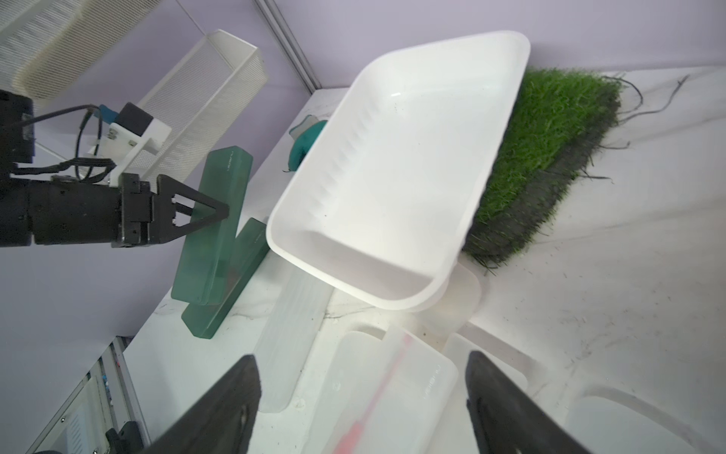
Prompt: how far is the point at column 72, row 54 from the point at column 81, row 48 in real life
I need it in centimeters. Leave out the unit.
Response: 1.2

Prompt: The point at column 506, row 241 vs the point at column 196, row 252, which is nearer the lens?
Response: point at column 506, row 241

Prompt: Quick check: how far is the point at column 602, row 242 from the point at column 196, row 252, in centimeters? Leave out the unit.
Response: 45.8

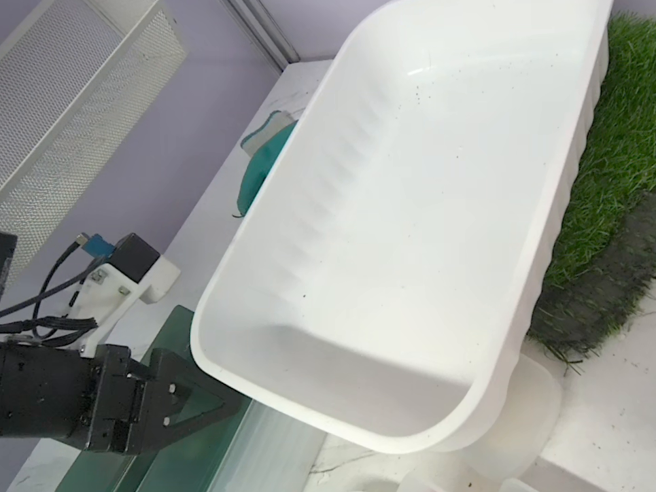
Prompt: how far is the point at column 121, row 280 from the point at column 174, row 346 in real life
I need it in centimeters. Leave out the unit.
Response: 13.4

Prompt: The point at column 649, row 196 vs the point at column 174, row 346, which is nearer the lens?
Response: point at column 649, row 196

Prompt: Quick check: how far is the point at column 587, row 384 from the point at column 649, row 196, in centimeters? Leave out the unit.
Response: 12.8

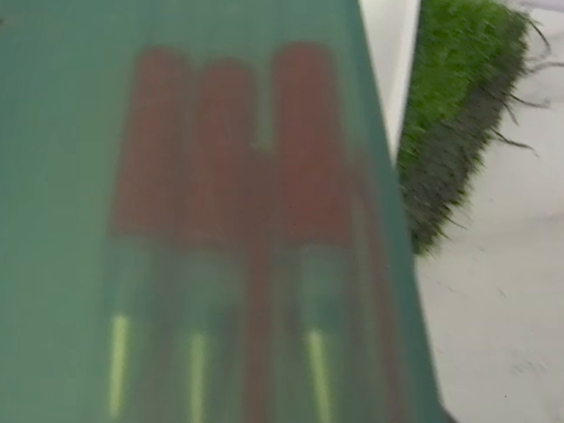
Prompt: how far is the point at column 518, row 94 from the point at column 59, row 47 in real life
I need it in centimeters. Leave out the unit.
Response: 46.7

Prompt: The point at column 553, row 56 vs the point at column 251, row 290, which is nearer the lens?
Response: point at column 251, row 290

Prompt: Quick check: how far is the point at column 194, row 382 from the point at column 251, row 290, in centimeters? Leave out the unit.
Response: 1.1

